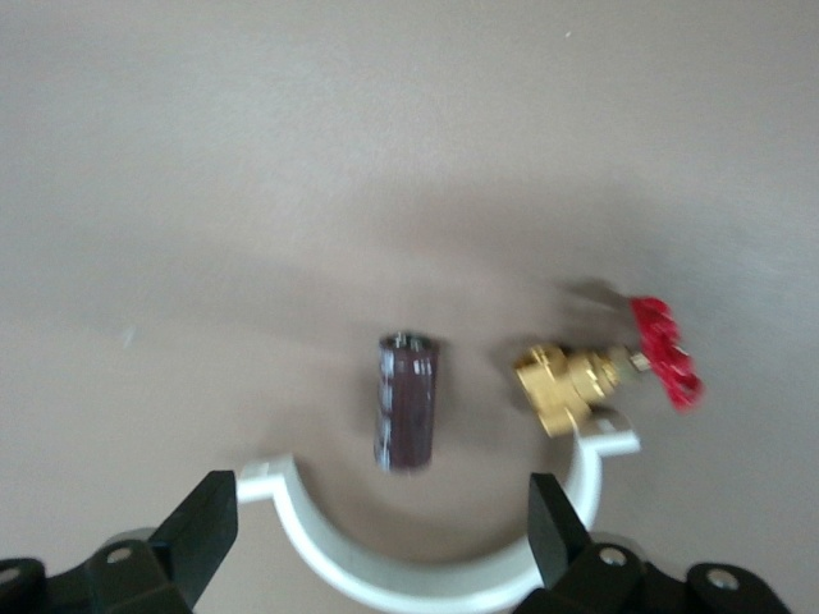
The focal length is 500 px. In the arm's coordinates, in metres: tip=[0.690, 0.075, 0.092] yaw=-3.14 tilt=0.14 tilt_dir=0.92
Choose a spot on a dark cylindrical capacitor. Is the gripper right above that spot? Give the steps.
Dark cylindrical capacitor: at (406, 401)
Spot straight below the gripper: (404, 416)
Gap right in the image: about 0.001 m
Gap up in the image: about 0.008 m
Image right, in the arm's axes = (cos(yaw), sin(yaw)) = (cos(-3.14), sin(-3.14)) = (-1.000, -0.002)
Image up, in the arm's axes = (-sin(yaw), cos(yaw)) = (0.002, -1.000)
Move = gap right * image right + gap up * image up = 0.001 * (-1.000, -0.002) + 0.008 * (0.002, -1.000) = (-0.001, -0.008) m
Goal = tip + move = (0.690, 0.075) + (-0.001, -0.008) = (0.689, 0.067) m
Length of the move = sqrt((-0.001)^2 + (-0.008)^2) = 0.008 m
Lined up (within 0.02 m)? 0.008 < 0.02, so yes
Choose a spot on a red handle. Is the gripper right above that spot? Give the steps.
Red handle: at (664, 351)
Spot straight below the gripper: (404, 416)
Gap right in the image: about 0.108 m
Gap up in the image: about 0.038 m
Image right, in the arm's axes = (cos(yaw), sin(yaw)) = (cos(-3.14), sin(-3.14)) = (-1.000, -0.002)
Image up, in the arm's axes = (-sin(yaw), cos(yaw)) = (0.002, -1.000)
Move = gap right * image right + gap up * image up = 0.108 * (-1.000, -0.002) + 0.038 * (0.002, -1.000) = (-0.108, -0.038) m
Goal = tip + move = (0.690, 0.075) + (-0.108, -0.038) = (0.582, 0.037) m
Length of the move = sqrt((-0.108)^2 + (-0.038)^2) = 0.114 m
Lined up (within 0.02 m)? 0.114 >= 0.02, so no
